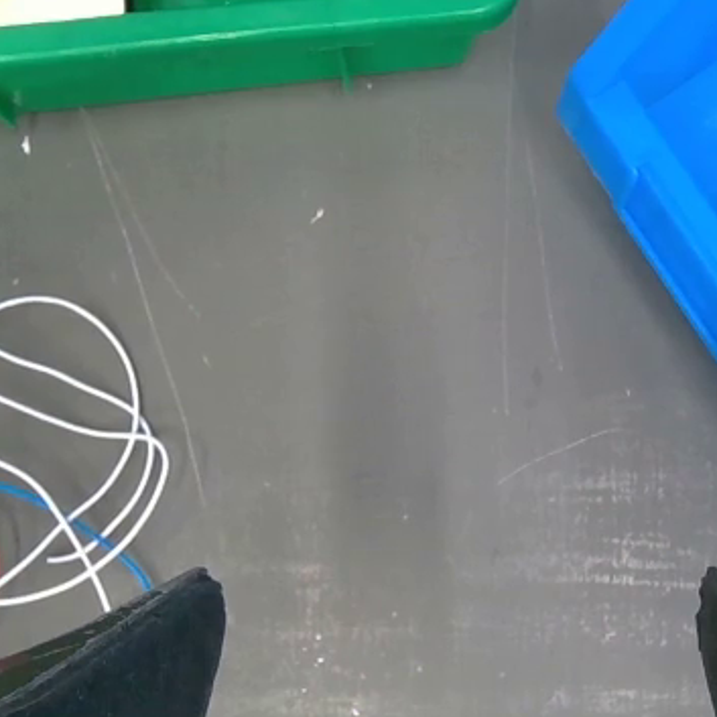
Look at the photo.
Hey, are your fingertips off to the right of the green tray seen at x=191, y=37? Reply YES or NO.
YES.
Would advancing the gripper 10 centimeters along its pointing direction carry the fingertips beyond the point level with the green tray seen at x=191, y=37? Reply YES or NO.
NO.
